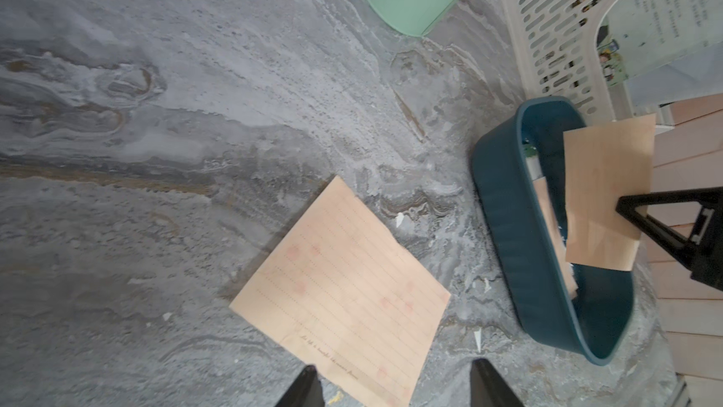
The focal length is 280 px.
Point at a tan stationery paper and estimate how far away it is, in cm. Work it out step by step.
Location: (340, 296)
Edge pixels: (282, 240), (428, 351)
Size in the image = √((428 − 282)² + (351 − 240)²) = 183 px
Real size ≈ 13.6 cm
Depth = focal length × real size ÷ size in the image = 280 × 13.6 ÷ 183 = 20.8 cm
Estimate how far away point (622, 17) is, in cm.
33.2
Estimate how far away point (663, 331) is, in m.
0.538
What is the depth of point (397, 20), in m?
0.263
